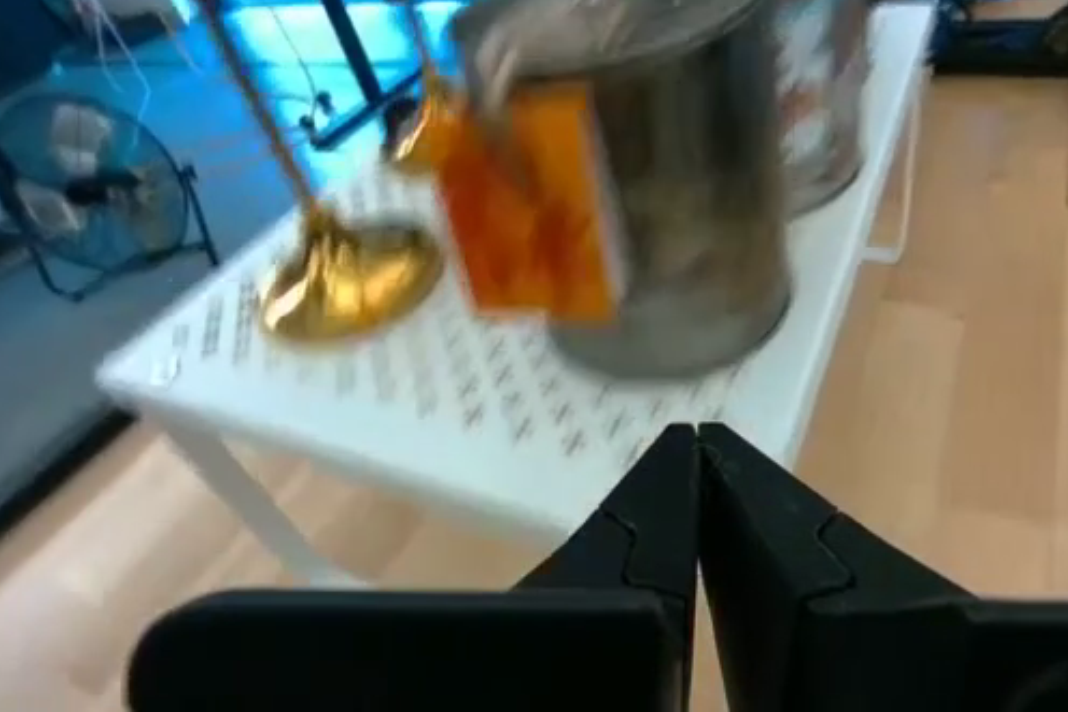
**Is the orange tag's width bigger than 7.4 centimeters?
a) Yes
b) No**
b

**Find the depth of the orange tag.
a) 24 centimeters
b) 14 centimeters**
b

